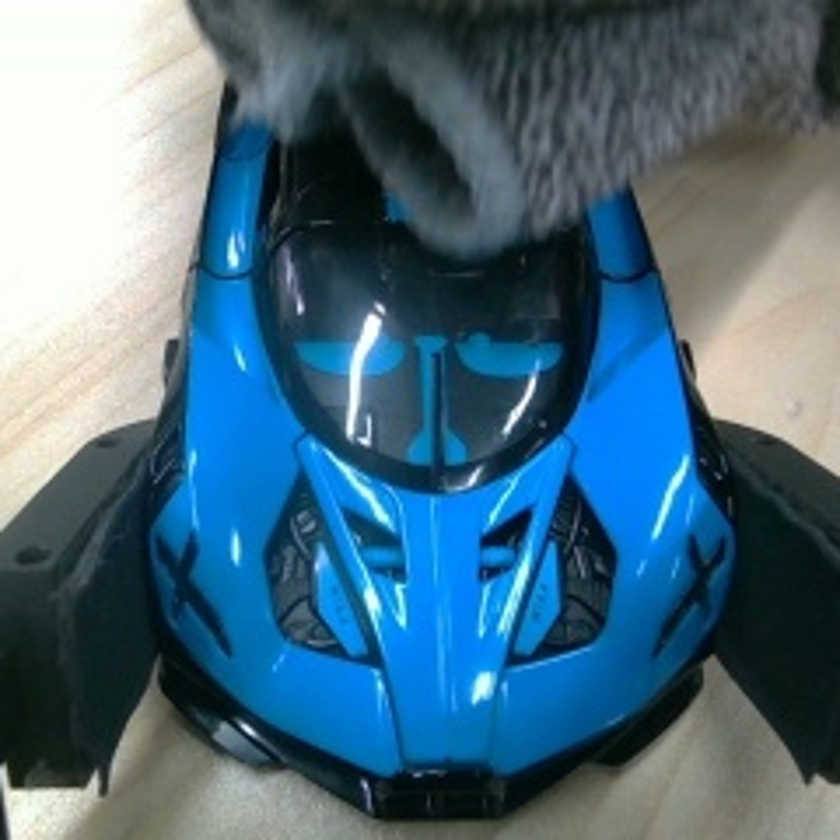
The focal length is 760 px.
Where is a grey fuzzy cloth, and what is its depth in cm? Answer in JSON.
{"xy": [509, 99], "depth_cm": 9.6}
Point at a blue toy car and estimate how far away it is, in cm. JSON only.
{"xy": [442, 533], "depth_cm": 7.7}
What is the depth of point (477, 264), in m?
0.09
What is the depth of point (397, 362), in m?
0.08
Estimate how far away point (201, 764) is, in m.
0.10
